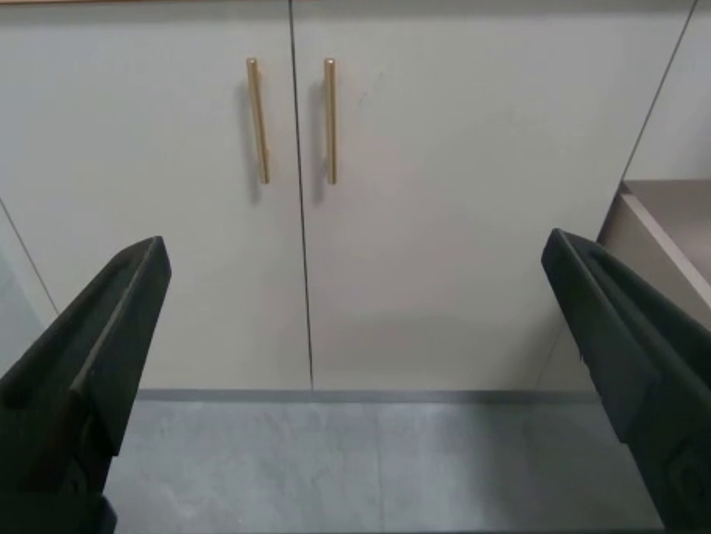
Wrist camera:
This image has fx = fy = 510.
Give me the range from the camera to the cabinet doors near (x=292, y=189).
Around 636 millimeters.
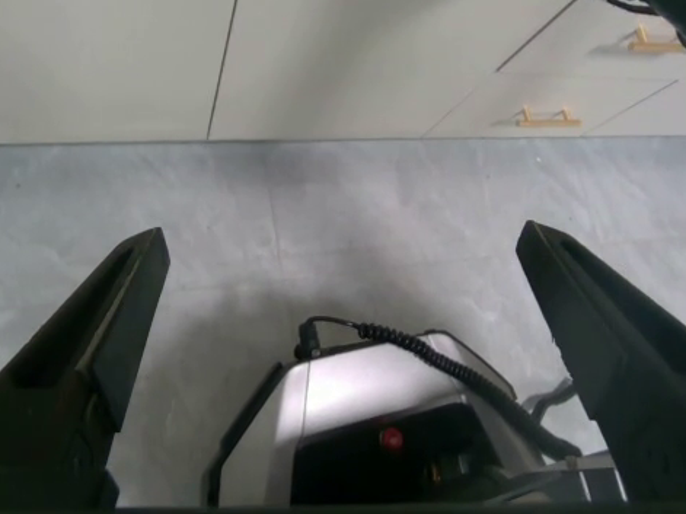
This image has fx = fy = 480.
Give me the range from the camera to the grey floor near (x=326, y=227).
Around 896 millimeters.
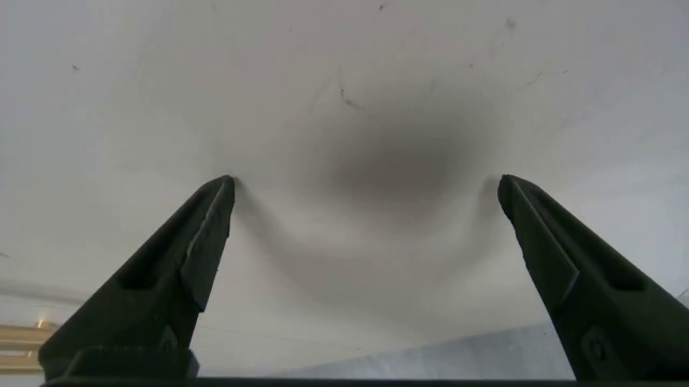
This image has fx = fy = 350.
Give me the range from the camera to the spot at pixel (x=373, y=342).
Around 362 millimeters.
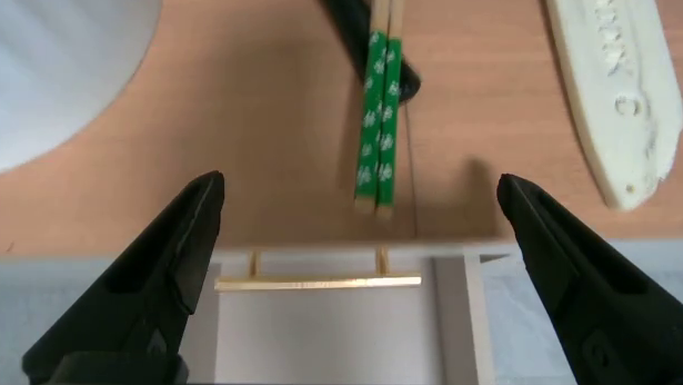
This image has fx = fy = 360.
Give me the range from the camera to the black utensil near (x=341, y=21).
Around 168 millimeters.
